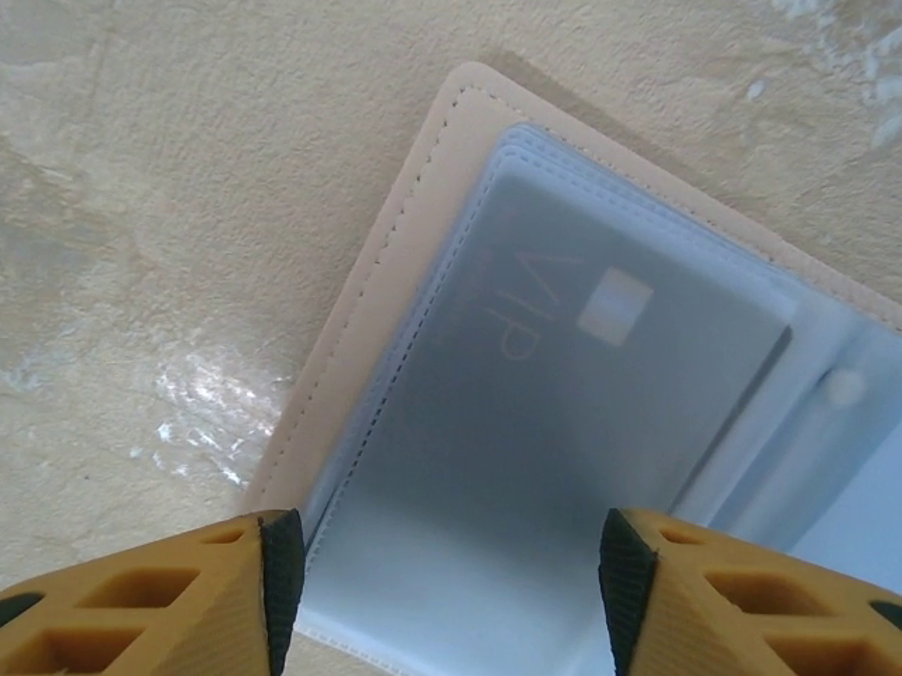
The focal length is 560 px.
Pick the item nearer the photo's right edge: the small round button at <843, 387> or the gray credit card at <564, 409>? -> the small round button
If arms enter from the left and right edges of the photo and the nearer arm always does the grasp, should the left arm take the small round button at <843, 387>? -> no
